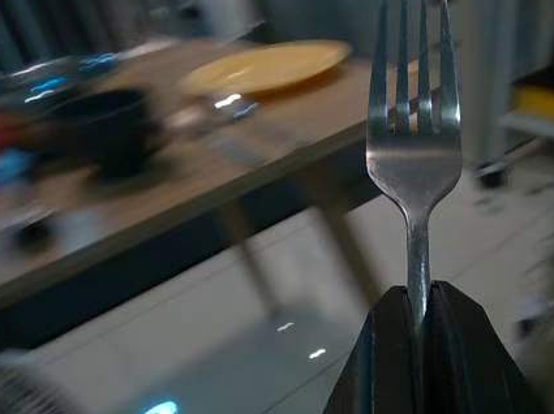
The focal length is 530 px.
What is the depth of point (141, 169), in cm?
52.4
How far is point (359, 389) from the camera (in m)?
0.07
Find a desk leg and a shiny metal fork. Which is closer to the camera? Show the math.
Desk leg: pixel (235, 227), depth ≈ 109.7 cm
Shiny metal fork: pixel (415, 167), depth ≈ 12.7 cm
Compare the depths: 12.7 < 109.7
Answer: shiny metal fork
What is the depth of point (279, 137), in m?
0.54
